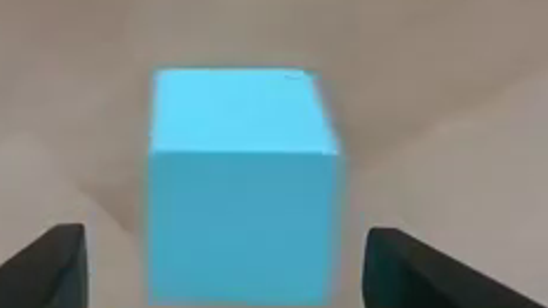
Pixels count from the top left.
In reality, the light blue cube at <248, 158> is three centimetres wide.
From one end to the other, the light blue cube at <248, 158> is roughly four centimetres.
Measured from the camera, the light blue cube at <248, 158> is twelve centimetres away.
